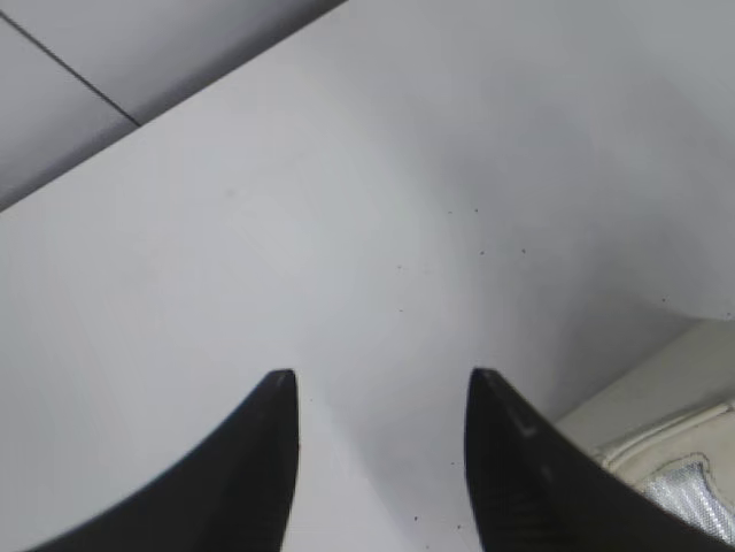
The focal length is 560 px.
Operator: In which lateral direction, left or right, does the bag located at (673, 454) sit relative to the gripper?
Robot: Right.
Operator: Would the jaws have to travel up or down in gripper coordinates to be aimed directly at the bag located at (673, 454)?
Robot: Down.
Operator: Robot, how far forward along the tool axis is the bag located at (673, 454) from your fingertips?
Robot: 3.7 inches.
